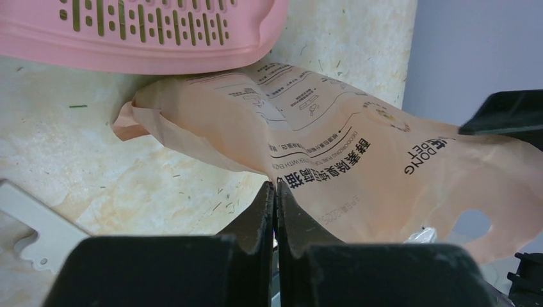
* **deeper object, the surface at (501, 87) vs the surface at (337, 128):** The surface at (501, 87)
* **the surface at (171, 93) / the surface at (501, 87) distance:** 777 mm
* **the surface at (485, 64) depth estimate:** 674 mm
